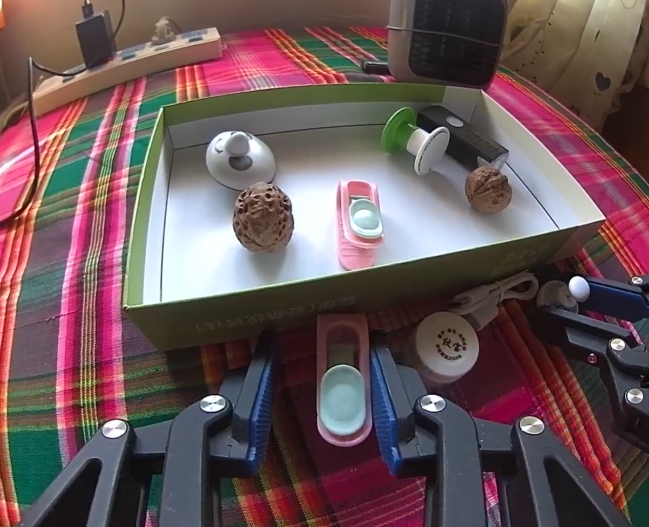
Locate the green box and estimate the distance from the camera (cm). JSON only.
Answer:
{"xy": [143, 266], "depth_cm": 11.7}

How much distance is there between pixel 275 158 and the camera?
7.65 inches

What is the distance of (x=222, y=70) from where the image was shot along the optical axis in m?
0.289

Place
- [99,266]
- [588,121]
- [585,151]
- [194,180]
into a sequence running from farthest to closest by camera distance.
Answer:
[588,121] → [585,151] → [194,180] → [99,266]

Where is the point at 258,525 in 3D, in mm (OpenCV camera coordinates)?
(-22, 91, 87)

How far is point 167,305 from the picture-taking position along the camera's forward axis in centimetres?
9.5

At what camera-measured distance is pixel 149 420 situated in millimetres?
105

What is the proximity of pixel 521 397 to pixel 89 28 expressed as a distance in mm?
487

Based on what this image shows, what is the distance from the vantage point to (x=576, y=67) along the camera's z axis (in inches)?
19.68

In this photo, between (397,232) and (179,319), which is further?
(397,232)

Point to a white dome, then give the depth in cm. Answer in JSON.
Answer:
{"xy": [240, 158], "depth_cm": 16.5}

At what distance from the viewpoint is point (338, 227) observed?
0.158 m

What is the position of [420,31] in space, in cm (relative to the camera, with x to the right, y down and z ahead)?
(8.4, -19.9, 22.7)

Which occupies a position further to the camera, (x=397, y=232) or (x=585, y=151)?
(x=585, y=151)

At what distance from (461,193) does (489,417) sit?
0.429ft

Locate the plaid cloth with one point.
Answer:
(24, 375)

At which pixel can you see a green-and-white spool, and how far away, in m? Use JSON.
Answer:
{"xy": [416, 142], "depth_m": 0.182}

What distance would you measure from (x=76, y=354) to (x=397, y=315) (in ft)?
0.477

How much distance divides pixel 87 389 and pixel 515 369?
18.6cm

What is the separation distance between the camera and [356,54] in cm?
34.1

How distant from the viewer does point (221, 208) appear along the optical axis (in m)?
0.167
